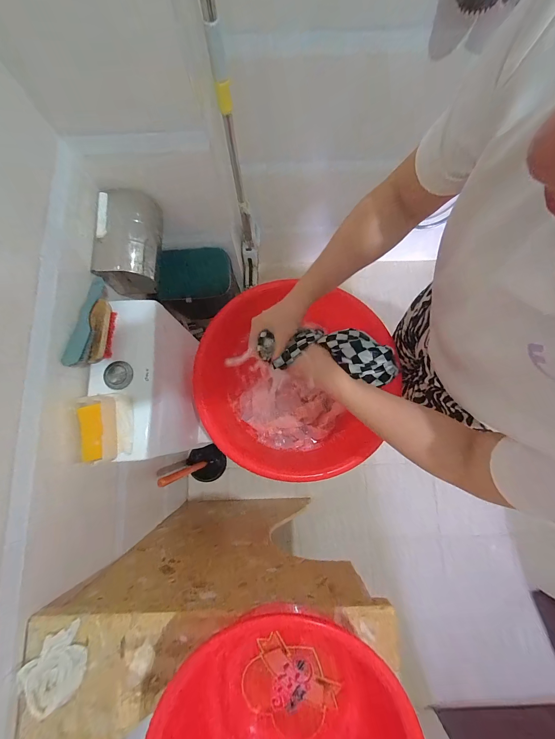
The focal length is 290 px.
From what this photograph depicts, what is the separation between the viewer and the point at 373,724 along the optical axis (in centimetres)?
47.0

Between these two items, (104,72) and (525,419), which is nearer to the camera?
(525,419)

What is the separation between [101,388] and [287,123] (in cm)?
82.2

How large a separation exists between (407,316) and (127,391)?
2.217ft

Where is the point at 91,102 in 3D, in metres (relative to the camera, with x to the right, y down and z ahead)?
(-0.361, -0.518, 0.557)

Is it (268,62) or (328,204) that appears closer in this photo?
(268,62)

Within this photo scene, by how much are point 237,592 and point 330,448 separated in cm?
40.1

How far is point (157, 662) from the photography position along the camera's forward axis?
1.461 feet

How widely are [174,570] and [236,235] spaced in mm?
992

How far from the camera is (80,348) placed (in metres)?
0.555

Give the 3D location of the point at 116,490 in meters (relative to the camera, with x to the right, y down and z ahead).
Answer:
(-0.577, 0.434, 1.030)

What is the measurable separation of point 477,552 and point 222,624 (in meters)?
1.319

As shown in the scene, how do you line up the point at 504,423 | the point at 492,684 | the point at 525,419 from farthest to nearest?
the point at 492,684, the point at 504,423, the point at 525,419

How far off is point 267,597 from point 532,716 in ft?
5.739

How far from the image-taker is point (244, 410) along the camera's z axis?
2.822 ft

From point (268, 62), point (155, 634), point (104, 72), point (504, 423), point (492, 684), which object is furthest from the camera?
point (492, 684)

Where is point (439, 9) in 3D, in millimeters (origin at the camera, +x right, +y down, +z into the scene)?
(350, -778, 621)

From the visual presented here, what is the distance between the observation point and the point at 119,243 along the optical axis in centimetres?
67.5

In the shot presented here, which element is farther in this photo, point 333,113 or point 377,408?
point 333,113

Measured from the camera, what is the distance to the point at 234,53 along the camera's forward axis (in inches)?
23.99

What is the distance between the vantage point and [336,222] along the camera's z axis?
1.298m

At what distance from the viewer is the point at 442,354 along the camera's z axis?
458mm

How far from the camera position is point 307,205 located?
1.049 m
